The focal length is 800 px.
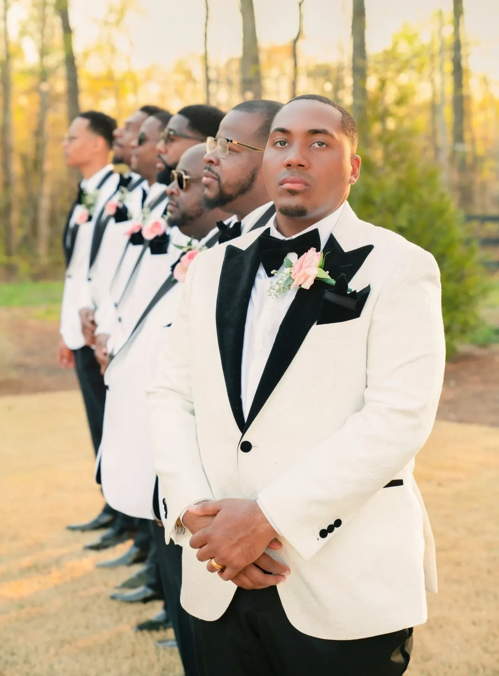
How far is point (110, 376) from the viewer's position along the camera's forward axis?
150 inches

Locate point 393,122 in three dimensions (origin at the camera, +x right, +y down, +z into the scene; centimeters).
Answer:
(241, -361, 1344)

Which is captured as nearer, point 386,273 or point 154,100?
point 386,273

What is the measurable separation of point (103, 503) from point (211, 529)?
14.0ft

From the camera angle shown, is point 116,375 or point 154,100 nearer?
point 116,375

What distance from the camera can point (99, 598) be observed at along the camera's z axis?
4438 mm

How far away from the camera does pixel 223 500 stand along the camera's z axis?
2090mm

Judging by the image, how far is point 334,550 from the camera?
2064mm

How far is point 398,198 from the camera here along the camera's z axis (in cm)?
1085

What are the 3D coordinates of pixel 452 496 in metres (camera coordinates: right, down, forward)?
(1.56, 1.22, 6.18)

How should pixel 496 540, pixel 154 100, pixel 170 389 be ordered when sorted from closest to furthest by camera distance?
pixel 170 389 → pixel 496 540 → pixel 154 100

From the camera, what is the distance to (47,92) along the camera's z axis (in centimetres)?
2709

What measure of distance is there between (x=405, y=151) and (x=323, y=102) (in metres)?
9.26

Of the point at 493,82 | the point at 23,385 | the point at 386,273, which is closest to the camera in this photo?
the point at 386,273

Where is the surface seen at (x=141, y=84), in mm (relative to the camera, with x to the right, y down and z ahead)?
(-5257, -12380, 39188)

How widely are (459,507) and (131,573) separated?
8.30ft

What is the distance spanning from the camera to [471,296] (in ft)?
37.4

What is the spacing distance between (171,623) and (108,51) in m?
33.1

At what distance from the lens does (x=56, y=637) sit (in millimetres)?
3971

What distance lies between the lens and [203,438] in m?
2.26

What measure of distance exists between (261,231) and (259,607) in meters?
1.09

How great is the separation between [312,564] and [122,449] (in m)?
1.83

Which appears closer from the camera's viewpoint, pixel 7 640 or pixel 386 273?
pixel 386 273
